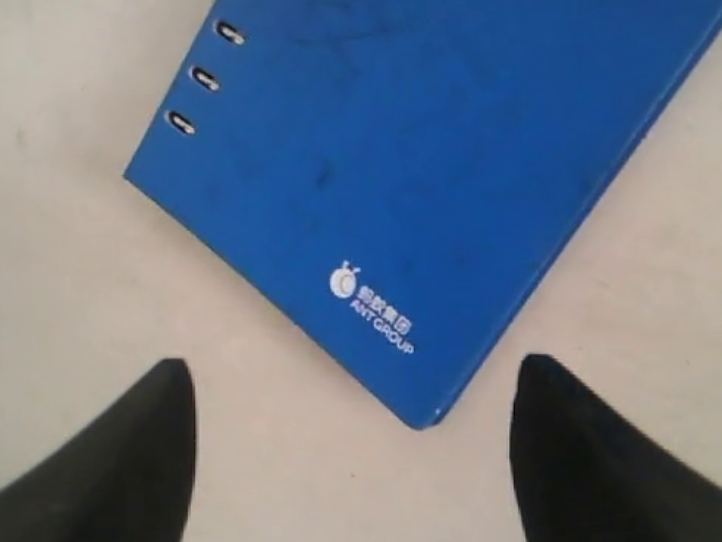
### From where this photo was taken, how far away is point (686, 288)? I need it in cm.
19.8 centimetres.

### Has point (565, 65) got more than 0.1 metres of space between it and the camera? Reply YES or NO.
YES.

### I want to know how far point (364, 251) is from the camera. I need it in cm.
23.2 centimetres.

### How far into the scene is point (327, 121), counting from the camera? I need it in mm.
238 millimetres.

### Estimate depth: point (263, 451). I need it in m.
0.267 metres.

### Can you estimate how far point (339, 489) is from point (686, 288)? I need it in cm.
12.8 centimetres.

